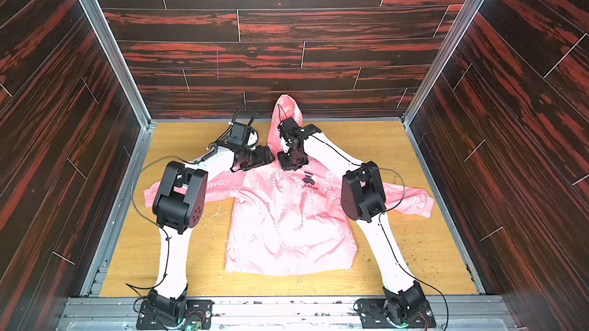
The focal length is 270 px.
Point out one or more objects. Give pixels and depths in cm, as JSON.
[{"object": "aluminium front rail frame", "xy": [252, 320], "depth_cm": 75.2}]
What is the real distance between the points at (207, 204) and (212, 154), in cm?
34.2
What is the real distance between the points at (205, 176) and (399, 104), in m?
0.982
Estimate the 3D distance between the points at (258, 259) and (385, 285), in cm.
35.8
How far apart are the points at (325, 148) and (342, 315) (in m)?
0.473
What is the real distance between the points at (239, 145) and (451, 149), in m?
0.749
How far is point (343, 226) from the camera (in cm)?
88.1
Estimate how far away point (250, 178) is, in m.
1.017
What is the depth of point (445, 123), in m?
1.007
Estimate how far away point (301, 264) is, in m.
0.837
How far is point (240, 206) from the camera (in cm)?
94.5
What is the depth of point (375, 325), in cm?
73.5
